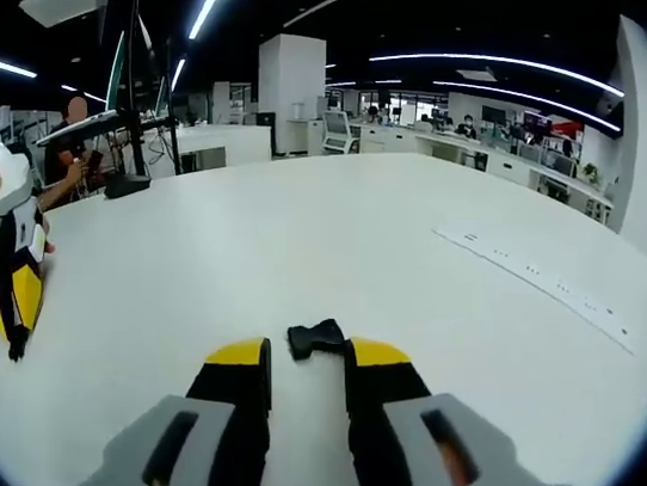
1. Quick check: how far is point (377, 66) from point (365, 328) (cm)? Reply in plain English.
approx 592.3 centimetres
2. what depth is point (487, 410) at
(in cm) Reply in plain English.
That's 8.8 centimetres.
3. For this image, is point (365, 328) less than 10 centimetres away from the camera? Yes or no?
No
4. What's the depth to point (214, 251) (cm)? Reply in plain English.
Roughly 21.2 centimetres.
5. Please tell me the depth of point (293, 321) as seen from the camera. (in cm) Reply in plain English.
About 14.7 centimetres.
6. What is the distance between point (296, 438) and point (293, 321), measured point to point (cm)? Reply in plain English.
Somewhere around 7.4 centimetres.
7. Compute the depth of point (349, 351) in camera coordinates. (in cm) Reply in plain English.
Around 10.4 centimetres.
